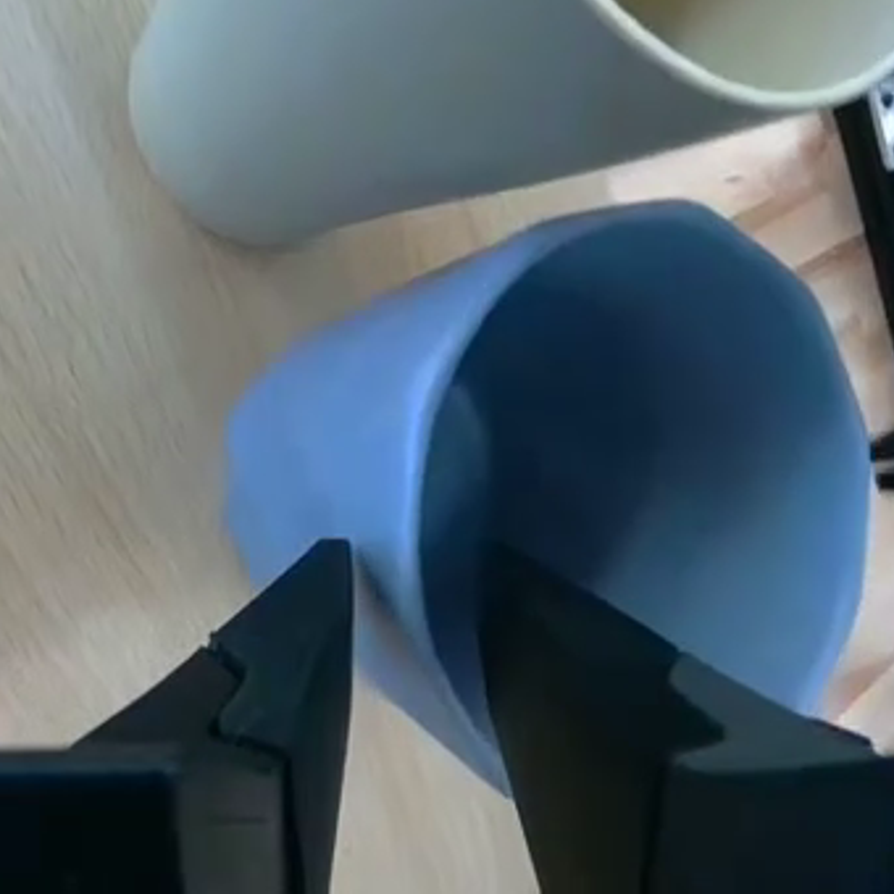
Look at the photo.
Question: For the TCP to reach the cream cup at (440, 80), what translation is needed in the TCP frame? Roughly is fine.
Answer: 0 centimetres right, then 6 centimetres up, then 1 centimetre forward.

